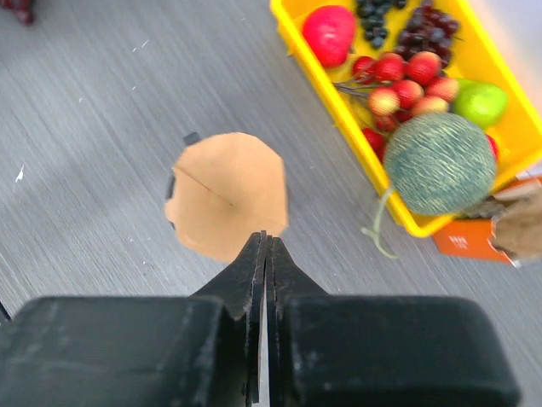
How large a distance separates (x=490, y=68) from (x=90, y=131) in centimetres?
55.8

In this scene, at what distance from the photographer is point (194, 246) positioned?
268 mm

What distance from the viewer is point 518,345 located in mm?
486

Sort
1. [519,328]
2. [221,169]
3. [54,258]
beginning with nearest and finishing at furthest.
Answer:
[221,169] → [54,258] → [519,328]

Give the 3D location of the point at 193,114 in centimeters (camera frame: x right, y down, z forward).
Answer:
(-10.8, -12.4, 46.6)

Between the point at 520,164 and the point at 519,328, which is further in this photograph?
the point at 519,328

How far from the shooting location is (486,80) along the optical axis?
0.473 m

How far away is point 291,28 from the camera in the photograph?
42.6cm

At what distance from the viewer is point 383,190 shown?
0.427 m

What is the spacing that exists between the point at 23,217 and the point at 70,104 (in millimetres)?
161

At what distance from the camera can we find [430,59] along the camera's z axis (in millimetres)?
420

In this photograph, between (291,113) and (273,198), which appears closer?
(273,198)

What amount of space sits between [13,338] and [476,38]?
0.579 metres

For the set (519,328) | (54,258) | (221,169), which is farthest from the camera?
(519,328)

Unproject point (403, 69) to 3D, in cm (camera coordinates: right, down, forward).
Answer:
(17.6, -17.7, 43.9)

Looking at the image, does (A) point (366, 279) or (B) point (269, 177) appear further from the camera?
(A) point (366, 279)

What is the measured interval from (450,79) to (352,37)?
13.7 cm

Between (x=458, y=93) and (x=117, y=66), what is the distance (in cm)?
47.5

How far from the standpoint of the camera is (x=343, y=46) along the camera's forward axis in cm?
43.0

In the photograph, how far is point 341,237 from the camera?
1.549 ft

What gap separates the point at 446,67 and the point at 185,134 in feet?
1.232

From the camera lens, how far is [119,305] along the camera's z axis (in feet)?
0.112

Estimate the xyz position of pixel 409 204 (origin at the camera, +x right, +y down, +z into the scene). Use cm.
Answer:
(16.0, 0.1, 38.4)
